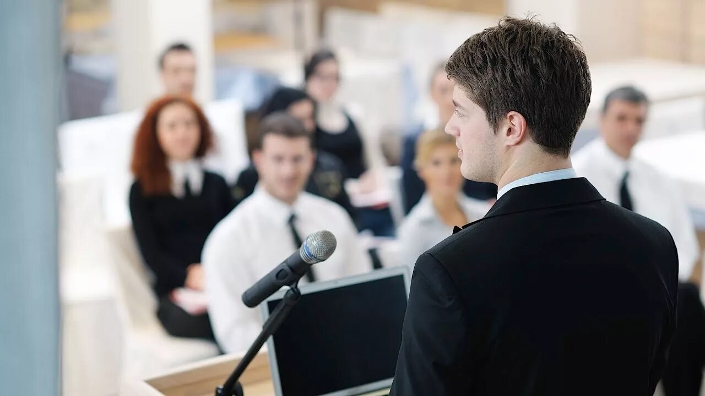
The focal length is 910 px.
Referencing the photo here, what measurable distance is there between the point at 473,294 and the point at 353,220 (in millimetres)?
2625

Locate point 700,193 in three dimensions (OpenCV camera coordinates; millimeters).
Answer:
(1468, -17, 3824)

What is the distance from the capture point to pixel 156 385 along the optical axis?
1680 mm

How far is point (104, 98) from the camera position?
7.34 m

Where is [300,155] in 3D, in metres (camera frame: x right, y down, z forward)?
(-0.17, -0.13, 2.90)

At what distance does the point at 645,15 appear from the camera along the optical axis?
571cm

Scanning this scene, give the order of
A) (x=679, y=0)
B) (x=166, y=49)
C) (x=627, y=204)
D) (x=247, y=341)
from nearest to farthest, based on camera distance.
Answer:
(x=247, y=341), (x=627, y=204), (x=166, y=49), (x=679, y=0)

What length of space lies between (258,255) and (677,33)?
3.79 metres

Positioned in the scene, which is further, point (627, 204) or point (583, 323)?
point (627, 204)

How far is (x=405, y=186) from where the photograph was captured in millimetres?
3729

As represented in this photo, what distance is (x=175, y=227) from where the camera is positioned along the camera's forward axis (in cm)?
331

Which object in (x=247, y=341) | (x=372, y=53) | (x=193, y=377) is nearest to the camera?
(x=193, y=377)

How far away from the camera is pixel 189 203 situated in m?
3.36

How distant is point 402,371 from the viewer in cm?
106

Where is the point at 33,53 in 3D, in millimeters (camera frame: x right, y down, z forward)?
(-331, -150, 939)

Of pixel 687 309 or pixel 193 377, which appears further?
pixel 687 309

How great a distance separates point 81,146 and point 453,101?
3400mm

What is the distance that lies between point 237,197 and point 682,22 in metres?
3.31

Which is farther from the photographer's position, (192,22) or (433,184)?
(192,22)

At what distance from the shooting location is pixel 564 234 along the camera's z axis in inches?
42.5

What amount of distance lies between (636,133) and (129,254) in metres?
1.87

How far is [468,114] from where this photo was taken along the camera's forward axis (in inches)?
43.5

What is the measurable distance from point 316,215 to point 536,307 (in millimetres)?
1944
